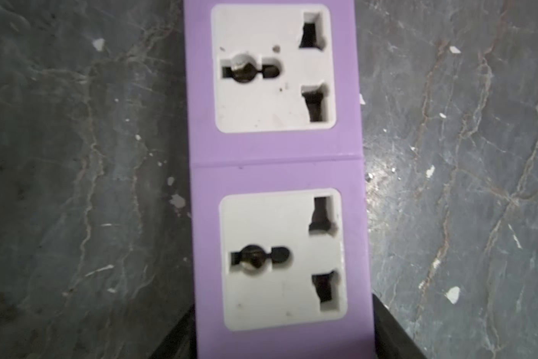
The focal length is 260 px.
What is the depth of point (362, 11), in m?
0.12
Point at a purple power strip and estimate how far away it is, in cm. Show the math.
Pixel: (277, 155)
Opposite edges: (191, 183), (364, 178)
Size in pixels = sqrt((364 - 191)^2 + (183 - 178)^2) = 173 px
Actual size ≈ 4.8 cm
Depth = focal length * actual size / size in pixels = 260 * 4.8 / 173 = 7.2 cm
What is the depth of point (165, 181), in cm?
9.6
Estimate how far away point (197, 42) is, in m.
0.07
